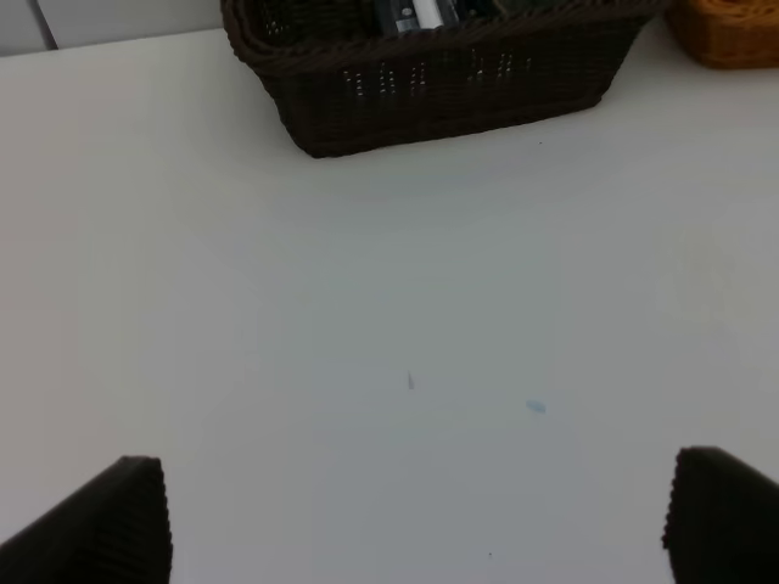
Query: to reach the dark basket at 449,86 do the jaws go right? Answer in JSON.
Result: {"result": true}
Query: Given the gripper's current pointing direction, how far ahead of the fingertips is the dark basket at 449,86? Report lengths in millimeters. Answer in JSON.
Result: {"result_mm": 416}
